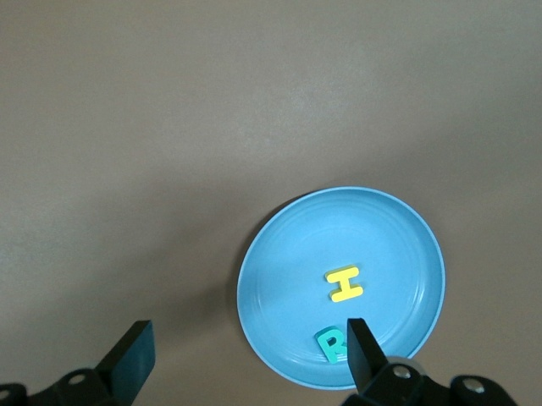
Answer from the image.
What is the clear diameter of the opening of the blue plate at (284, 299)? 18.9 centimetres
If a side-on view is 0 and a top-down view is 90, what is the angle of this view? 81 deg
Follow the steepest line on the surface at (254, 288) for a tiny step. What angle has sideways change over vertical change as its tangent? 62 deg
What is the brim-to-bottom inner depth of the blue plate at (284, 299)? 1.9 centimetres
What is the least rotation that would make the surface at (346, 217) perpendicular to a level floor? 77 deg
